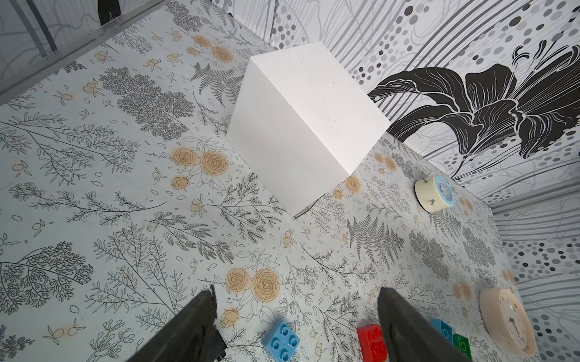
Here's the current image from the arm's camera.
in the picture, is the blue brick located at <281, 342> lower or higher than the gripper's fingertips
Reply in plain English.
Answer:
The blue brick located at <281, 342> is lower in the picture.
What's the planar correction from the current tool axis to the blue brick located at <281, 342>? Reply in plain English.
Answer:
1.5 cm left and 17.9 cm down, roughly.
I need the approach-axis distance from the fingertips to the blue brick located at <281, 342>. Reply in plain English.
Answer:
Roughly 7.2 cm ahead of the tips.
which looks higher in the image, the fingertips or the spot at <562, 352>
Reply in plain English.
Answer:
The fingertips are higher in the image.
